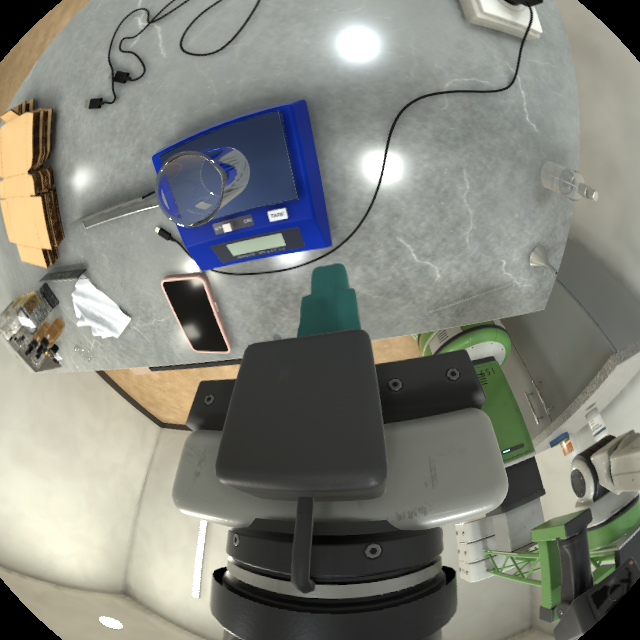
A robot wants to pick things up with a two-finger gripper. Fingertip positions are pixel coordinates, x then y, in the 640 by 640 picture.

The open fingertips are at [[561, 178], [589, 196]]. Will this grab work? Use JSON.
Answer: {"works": true}

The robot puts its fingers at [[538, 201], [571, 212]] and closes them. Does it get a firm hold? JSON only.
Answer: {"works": false, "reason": "misses"}

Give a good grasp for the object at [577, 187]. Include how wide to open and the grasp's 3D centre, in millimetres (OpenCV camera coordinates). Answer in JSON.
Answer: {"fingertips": [[567, 205], [582, 164]], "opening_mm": 59, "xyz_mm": [288, -152, 139]}

